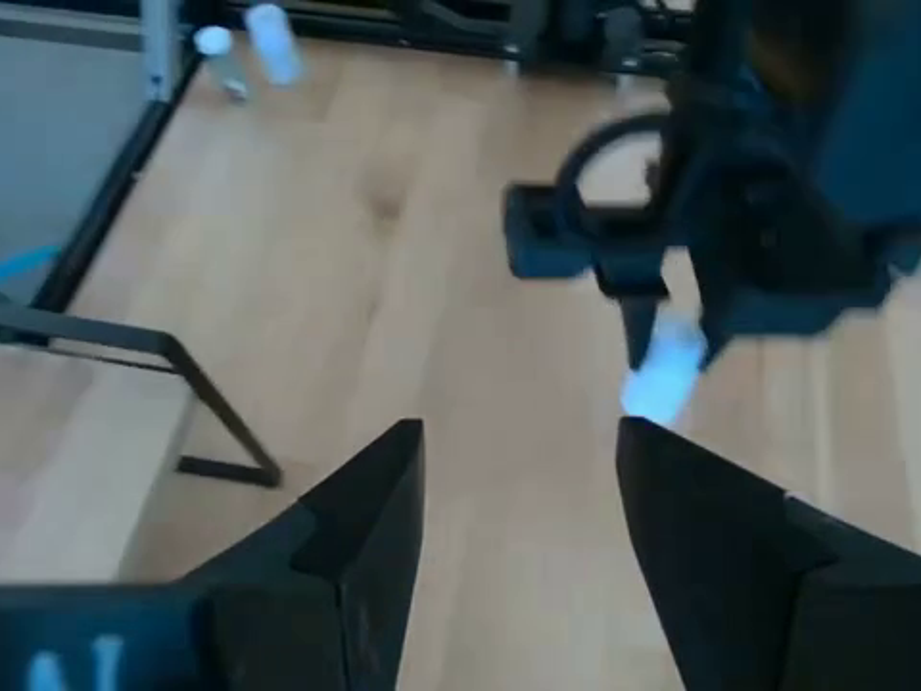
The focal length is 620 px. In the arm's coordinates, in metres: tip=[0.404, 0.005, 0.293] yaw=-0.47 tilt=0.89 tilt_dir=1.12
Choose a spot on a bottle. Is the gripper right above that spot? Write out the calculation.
Bottle: at (666, 371)
Where the gripper would land: (500, 621)
Gap right in the picture ~ 0.083 m
Gap up in the picture ~ 0.105 m
Picture right, in the arm's axes = (cos(yaw), sin(yaw)) = (cos(-0.47), sin(-0.47)) = (0.892, -0.453)
Picture up, in the arm's axes = (-sin(yaw), cos(yaw)) = (0.453, 0.892)
Move = gap right * picture right + gap up * picture up = 0.083 * (0.892, -0.453) + 0.105 * (0.453, 0.892) = (0.122, 0.056) m
New position = tip + move = (0.404, 0.005) + (0.122, 0.056) = (0.526, 0.061) m
Distance to move = sqrt(0.122**2 + 0.056**2) = 0.134 m
Lined up (within 0.02 m)? 0.134 >= 0.02, so no
